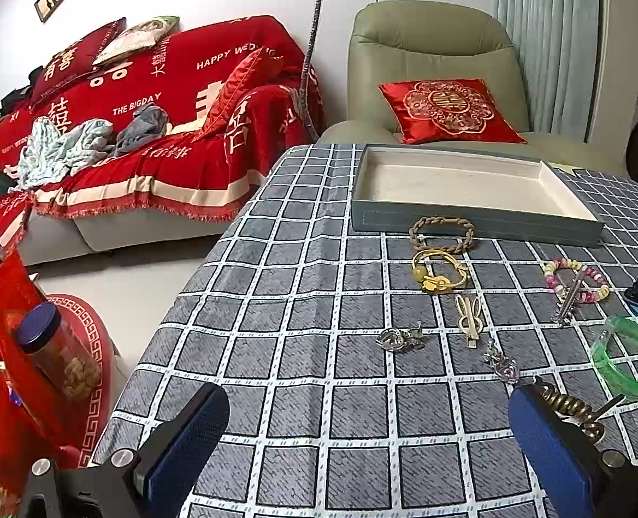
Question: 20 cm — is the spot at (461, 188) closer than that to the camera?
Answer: No.

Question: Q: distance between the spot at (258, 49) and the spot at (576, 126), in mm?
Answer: I'd say 1251 mm.

